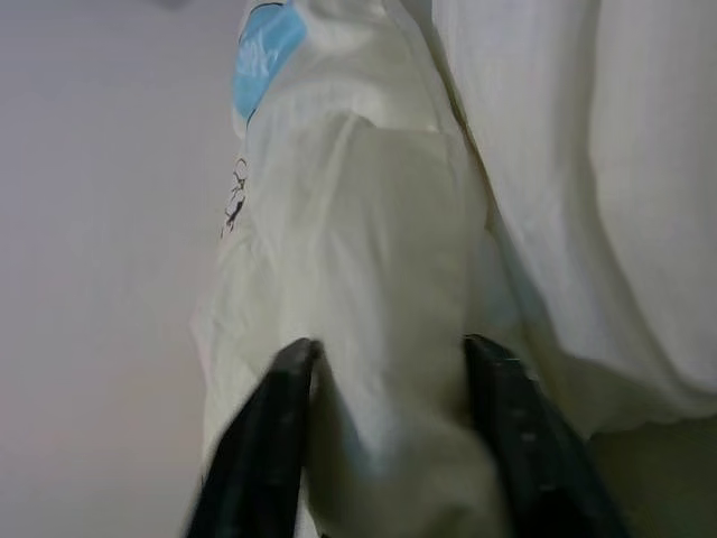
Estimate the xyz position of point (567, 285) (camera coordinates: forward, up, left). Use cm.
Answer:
(9.8, -0.3, -4.5)

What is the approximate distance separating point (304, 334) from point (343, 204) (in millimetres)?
32

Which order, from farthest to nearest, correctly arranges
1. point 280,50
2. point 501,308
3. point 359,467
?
point 280,50, point 501,308, point 359,467

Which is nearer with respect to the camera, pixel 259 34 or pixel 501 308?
pixel 501 308

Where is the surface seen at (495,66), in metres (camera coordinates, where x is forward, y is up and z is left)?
(0.113, 0.051, -0.034)

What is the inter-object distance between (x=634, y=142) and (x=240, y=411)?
0.086m

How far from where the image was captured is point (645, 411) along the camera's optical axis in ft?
0.326

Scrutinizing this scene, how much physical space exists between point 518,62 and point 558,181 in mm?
30

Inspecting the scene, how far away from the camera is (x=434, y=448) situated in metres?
0.078

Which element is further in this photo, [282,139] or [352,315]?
[282,139]

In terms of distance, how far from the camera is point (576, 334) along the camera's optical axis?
0.329 feet

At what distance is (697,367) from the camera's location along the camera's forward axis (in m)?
0.087

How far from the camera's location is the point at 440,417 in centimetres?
8.3

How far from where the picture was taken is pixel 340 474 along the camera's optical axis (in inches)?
3.30

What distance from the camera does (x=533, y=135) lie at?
9.9 cm

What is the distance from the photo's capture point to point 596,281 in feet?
0.306

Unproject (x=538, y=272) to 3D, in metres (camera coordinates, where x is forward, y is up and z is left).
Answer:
(0.106, -0.001, -0.041)

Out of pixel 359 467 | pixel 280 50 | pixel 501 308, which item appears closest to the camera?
pixel 359 467

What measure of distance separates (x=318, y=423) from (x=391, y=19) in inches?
5.32

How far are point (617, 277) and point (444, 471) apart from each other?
52mm

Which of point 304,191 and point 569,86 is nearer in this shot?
point 569,86

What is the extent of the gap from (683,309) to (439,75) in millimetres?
96

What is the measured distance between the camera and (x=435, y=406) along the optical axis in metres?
0.086
